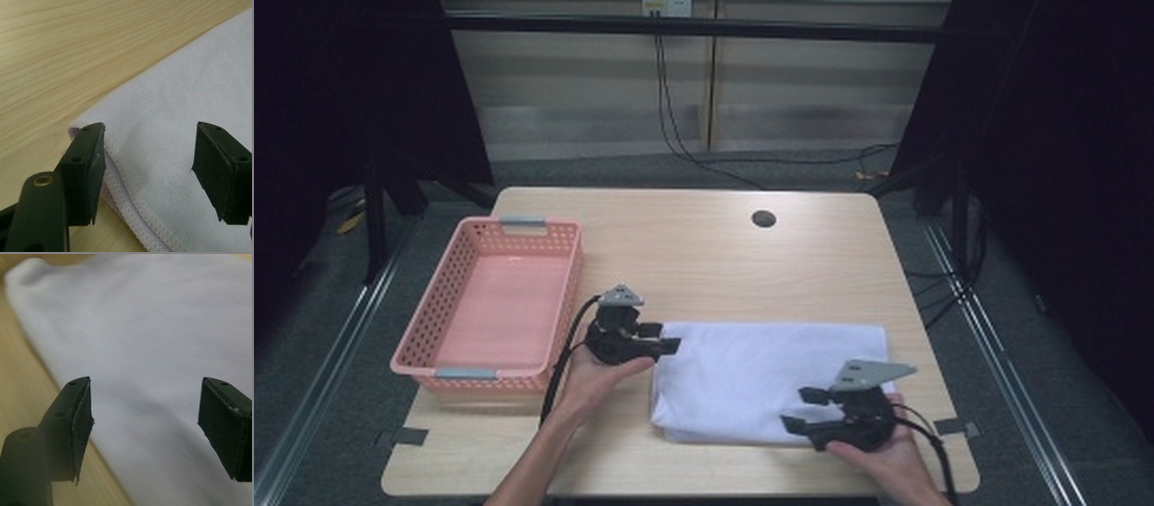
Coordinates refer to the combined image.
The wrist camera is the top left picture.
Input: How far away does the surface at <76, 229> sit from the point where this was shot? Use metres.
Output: Roughly 0.124m.
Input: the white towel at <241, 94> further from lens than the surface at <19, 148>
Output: Yep
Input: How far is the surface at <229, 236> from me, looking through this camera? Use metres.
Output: About 0.127m.
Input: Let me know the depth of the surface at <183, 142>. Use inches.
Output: I'd say 6.5in.
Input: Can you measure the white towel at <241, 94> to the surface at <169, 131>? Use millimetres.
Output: Looks like 94mm.
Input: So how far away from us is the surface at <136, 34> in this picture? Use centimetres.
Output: Around 23.1cm.
